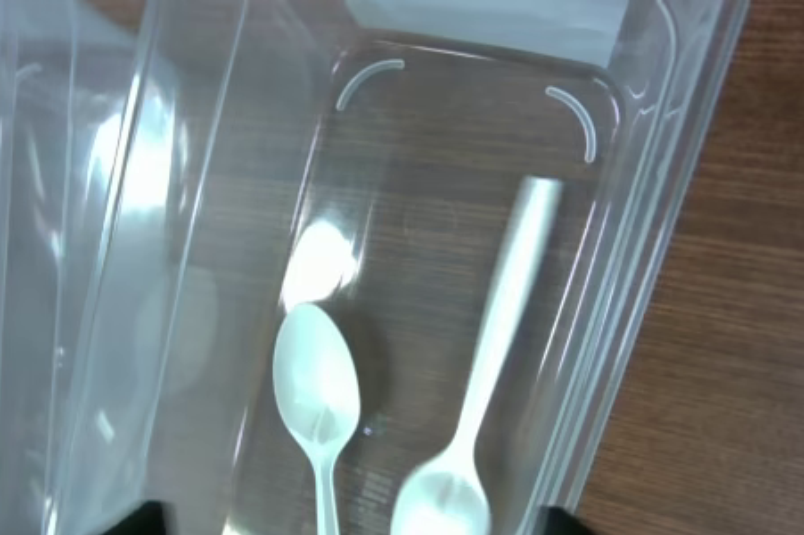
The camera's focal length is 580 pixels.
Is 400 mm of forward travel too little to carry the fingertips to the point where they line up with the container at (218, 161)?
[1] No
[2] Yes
1

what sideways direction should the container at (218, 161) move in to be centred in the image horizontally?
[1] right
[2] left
1

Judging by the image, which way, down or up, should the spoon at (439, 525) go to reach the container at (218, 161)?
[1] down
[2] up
2

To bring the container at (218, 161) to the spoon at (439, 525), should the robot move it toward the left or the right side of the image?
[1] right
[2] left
1

